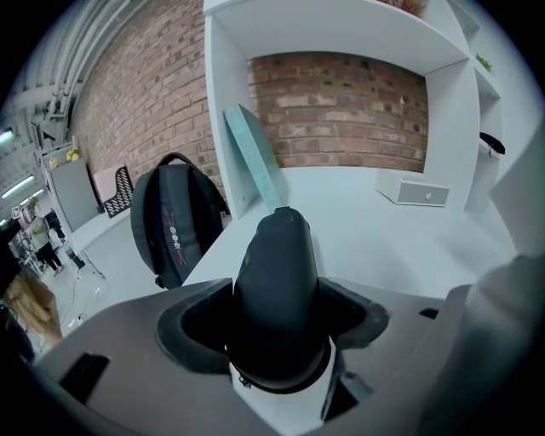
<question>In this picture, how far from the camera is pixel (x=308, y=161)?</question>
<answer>19.1 inches</answer>
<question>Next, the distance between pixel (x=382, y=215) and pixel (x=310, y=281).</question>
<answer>11.6 inches</answer>
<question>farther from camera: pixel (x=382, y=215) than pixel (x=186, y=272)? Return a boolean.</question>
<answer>False</answer>
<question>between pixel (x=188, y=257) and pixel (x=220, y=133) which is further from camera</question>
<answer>Pixel (x=188, y=257)</answer>
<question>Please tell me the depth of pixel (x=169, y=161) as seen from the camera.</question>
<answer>13.8 inches</answer>
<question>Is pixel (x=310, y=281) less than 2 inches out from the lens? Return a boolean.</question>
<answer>False</answer>
